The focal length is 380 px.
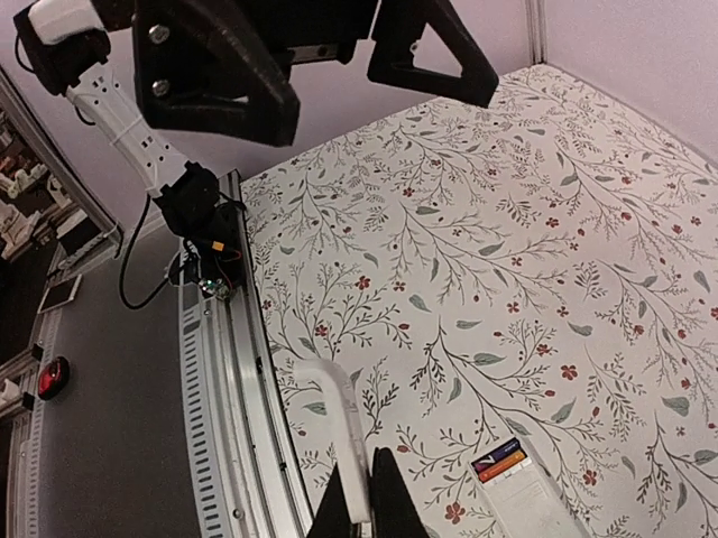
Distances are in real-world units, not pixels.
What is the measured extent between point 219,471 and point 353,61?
68.7 cm

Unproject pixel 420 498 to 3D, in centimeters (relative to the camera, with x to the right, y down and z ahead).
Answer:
(1.2, 4.7, 6.8)

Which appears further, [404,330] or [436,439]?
[404,330]

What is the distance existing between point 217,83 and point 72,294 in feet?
2.50

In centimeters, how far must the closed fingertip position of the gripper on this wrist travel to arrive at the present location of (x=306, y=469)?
28.7

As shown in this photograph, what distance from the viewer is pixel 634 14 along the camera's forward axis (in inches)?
17.16

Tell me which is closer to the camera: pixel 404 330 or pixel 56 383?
pixel 404 330

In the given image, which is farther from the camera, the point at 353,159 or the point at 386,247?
the point at 353,159

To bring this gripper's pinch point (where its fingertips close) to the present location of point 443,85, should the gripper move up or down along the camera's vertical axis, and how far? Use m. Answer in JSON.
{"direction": "up", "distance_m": 0.137}

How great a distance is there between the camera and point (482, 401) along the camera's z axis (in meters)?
0.33

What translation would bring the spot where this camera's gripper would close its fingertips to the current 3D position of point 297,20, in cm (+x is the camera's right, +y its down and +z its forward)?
(-3.1, -16.8, 5.9)

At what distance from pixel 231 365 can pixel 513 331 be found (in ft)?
1.06

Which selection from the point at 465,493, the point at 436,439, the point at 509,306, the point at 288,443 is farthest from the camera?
the point at 509,306

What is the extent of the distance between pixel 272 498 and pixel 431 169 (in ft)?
1.59

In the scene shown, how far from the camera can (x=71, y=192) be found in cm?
59.6

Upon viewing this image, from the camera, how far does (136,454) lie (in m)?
0.39

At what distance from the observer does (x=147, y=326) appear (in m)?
0.52

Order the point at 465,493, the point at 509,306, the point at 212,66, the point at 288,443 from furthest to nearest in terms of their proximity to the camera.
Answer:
the point at 509,306 > the point at 288,443 > the point at 465,493 > the point at 212,66

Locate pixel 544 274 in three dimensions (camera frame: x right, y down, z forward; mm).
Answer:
(206, 8, 397)

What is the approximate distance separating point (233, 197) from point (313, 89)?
0.823 feet

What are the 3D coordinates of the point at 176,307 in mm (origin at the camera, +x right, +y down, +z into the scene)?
(-275, 60, 526)

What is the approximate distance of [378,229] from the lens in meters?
0.51

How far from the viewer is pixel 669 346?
0.975 feet

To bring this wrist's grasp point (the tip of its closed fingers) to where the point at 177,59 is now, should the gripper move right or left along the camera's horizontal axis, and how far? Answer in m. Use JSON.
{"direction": "left", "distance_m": 0.064}

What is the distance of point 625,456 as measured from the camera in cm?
25.5

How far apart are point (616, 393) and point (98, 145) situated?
86.5 centimetres

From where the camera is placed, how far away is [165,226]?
67.9 cm
